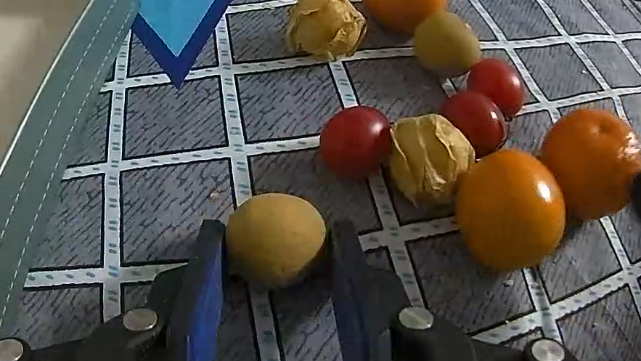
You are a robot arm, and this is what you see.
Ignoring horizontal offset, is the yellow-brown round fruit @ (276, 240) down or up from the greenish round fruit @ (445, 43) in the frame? Down
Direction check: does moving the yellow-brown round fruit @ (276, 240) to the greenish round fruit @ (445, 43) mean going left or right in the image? Right
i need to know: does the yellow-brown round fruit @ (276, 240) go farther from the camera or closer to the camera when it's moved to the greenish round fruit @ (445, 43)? Farther
